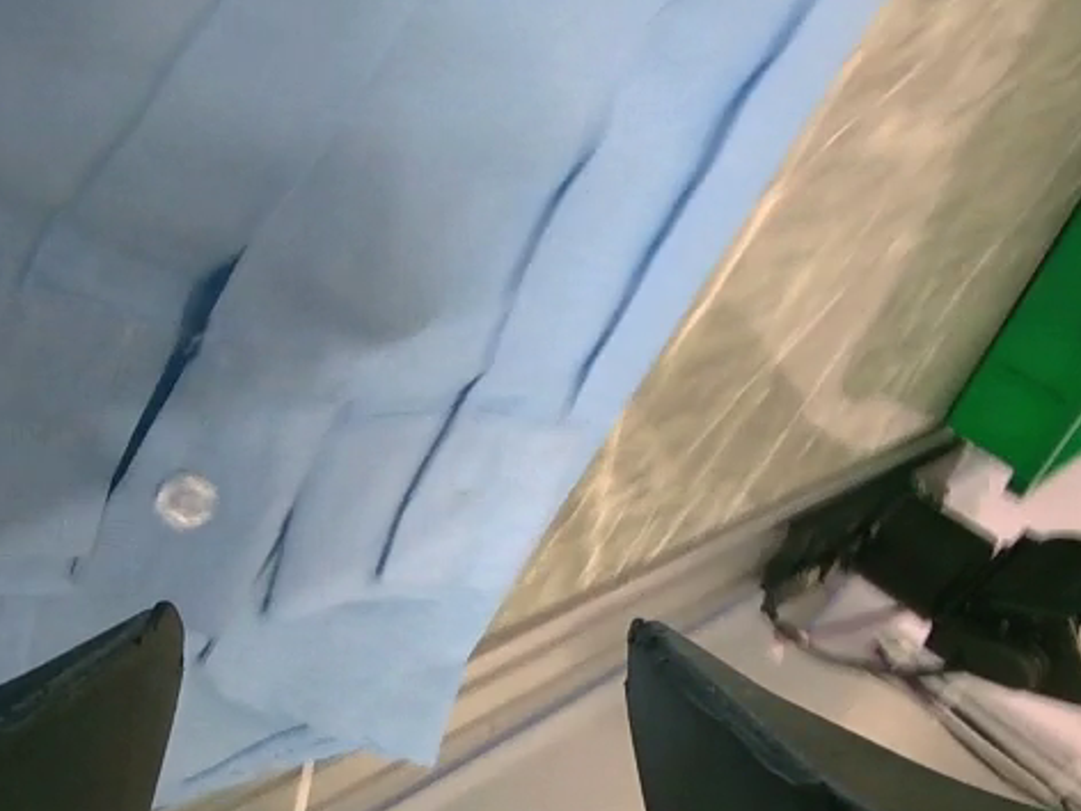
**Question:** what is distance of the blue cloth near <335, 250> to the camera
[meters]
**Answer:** 0.166 m

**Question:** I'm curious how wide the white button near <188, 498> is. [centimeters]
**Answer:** 1.2 cm

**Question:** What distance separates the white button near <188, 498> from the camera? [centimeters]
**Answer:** 18.2 cm

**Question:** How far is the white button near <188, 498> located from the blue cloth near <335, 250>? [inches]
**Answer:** 2.3 in

